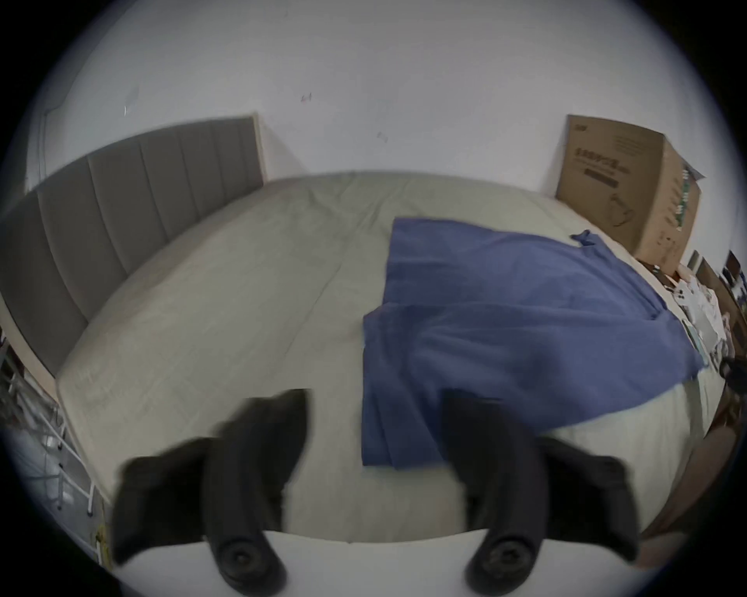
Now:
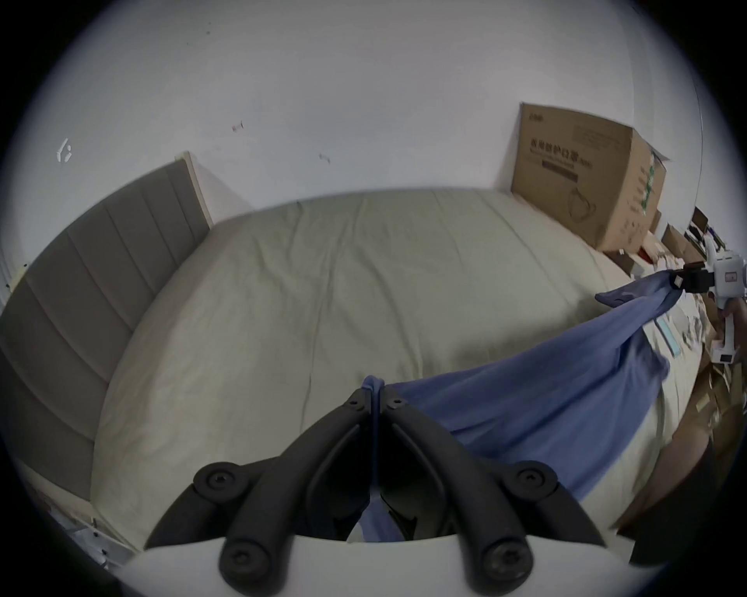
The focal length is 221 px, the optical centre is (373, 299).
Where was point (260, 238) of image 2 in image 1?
[313, 189]
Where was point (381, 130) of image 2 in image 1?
[437, 119]
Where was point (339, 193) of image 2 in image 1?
[392, 171]
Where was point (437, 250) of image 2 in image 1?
[478, 211]
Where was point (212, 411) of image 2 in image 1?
[227, 283]
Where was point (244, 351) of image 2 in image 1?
[279, 245]
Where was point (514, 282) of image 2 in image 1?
[550, 245]
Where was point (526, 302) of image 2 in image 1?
[561, 259]
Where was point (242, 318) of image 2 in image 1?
[285, 227]
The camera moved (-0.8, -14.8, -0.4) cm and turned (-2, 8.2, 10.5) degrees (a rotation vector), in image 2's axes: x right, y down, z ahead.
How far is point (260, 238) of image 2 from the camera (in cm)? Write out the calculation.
In image 1: (313, 189)
Lens distortion: too large to triangulate
Depth ≈ 60.5 cm
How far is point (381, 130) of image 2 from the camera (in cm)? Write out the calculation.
In image 1: (437, 119)
Lens distortion: too large to triangulate
Depth ≈ 71.6 cm
